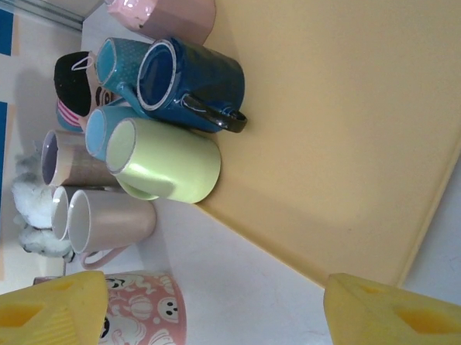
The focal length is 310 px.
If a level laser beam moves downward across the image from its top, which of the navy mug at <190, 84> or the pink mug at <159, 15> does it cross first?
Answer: the pink mug
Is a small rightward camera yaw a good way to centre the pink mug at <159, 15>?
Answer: no
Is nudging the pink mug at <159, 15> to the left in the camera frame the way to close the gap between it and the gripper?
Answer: no
